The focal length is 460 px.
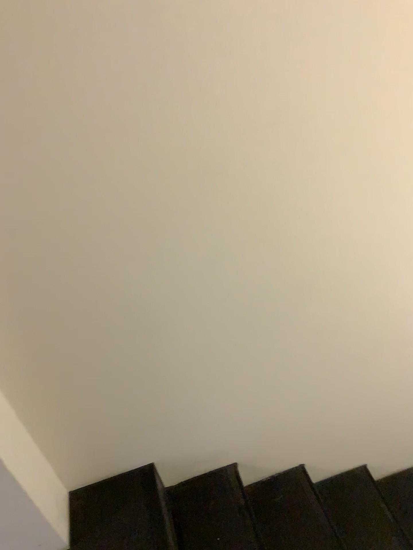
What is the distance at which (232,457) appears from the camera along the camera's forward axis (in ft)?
5.53

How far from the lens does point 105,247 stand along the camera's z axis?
1.08 meters

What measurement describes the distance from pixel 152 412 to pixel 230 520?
1.51 feet

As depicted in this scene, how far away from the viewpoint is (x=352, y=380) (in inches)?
64.2

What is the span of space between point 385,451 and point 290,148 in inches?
59.0

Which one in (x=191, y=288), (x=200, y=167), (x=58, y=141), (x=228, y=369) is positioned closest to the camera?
(x=58, y=141)

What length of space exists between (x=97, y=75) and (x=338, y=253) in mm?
778

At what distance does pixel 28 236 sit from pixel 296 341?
0.85 meters

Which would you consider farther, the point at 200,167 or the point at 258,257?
the point at 258,257

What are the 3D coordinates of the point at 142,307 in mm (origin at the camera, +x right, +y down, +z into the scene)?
(-172, 89, 1205)

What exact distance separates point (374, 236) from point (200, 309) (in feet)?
1.75

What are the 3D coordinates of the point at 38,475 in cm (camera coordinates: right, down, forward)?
(-48, 57, 130)

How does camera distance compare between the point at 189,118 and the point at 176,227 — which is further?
the point at 176,227

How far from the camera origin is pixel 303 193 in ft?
3.77

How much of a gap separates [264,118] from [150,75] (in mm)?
267

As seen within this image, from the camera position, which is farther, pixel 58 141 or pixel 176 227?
pixel 176 227

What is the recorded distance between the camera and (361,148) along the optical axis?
1126 mm

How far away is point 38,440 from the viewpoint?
4.48 ft

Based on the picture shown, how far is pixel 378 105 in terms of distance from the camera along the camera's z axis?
108 cm

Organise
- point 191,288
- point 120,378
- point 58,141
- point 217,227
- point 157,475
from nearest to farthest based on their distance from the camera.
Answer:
point 58,141 < point 217,227 < point 191,288 < point 120,378 < point 157,475

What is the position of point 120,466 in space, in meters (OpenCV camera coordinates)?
(-0.29, 0.64, 1.53)

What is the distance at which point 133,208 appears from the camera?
1.05 metres

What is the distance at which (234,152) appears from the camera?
3.42ft
